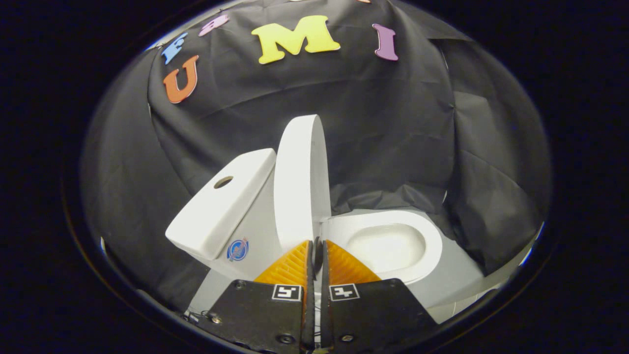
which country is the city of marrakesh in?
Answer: morocco
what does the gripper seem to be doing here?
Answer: moving a toilet lid
Note to self: check how much farther the open bowl at pixel 388,245 is from the camera than the small round sticker at pixel 237,250.
Answer: Depth difference is 29.6 cm.
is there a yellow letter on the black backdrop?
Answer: yes, a yellow m
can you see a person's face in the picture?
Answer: no, no face in view
